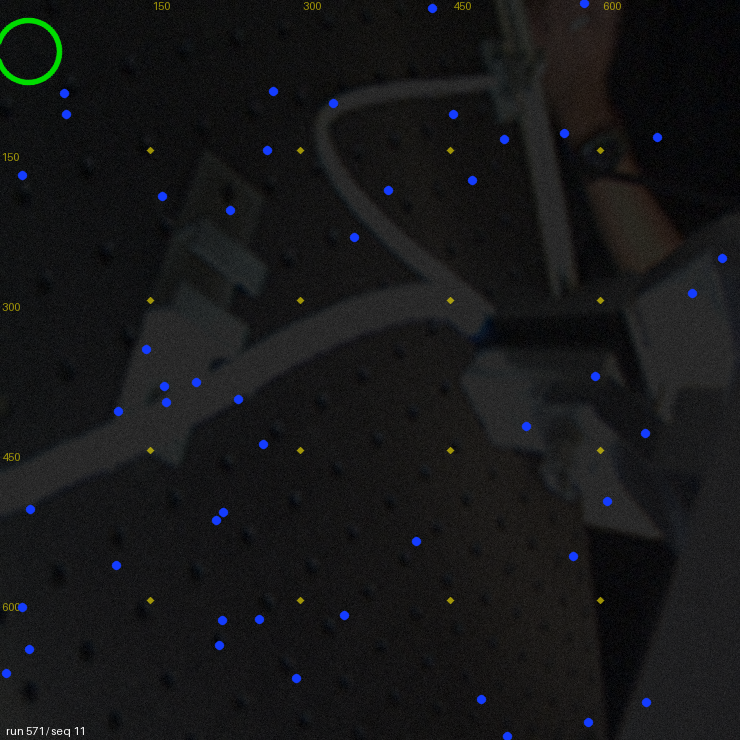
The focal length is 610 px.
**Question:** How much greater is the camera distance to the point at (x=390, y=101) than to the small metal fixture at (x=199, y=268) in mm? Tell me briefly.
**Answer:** 65 mm behind.

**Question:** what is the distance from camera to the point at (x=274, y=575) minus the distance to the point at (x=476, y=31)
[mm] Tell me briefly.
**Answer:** -84 mm.

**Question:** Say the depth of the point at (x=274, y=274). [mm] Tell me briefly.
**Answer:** 248 mm or so.

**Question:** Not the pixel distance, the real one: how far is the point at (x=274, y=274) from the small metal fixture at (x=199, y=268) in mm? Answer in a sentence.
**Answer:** I'd say 36 mm.

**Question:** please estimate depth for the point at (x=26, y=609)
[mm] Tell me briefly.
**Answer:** About 184 mm from the camera.

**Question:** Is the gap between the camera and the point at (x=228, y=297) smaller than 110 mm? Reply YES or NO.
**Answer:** NO

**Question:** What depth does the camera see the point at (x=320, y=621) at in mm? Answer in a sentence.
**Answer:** The camera is 263 mm from the point at (x=320, y=621).

